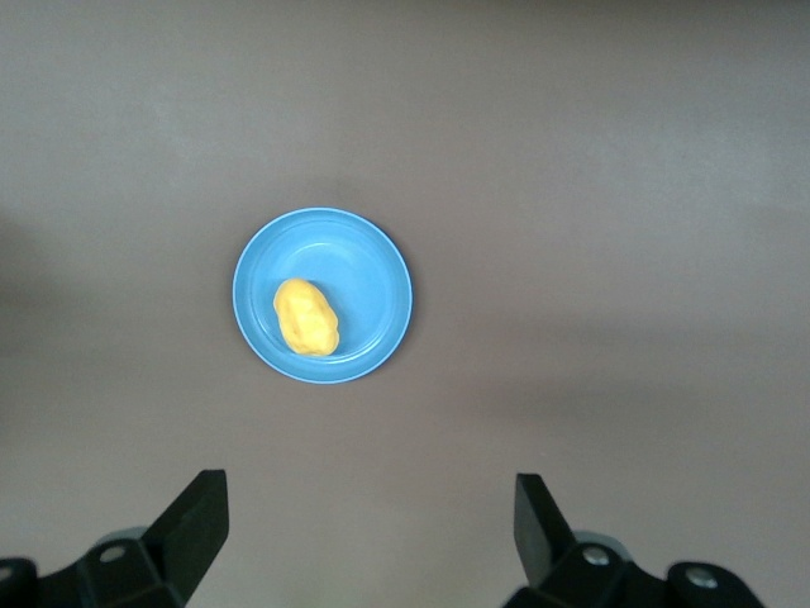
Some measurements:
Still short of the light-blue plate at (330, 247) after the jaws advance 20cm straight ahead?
yes
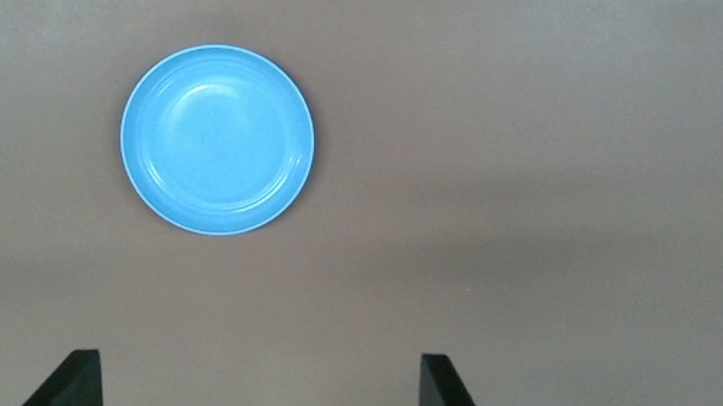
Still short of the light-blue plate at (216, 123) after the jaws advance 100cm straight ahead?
no
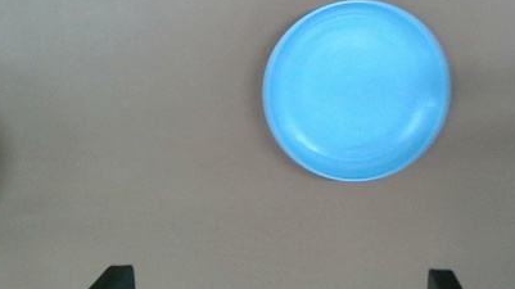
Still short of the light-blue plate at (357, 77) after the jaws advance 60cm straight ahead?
no
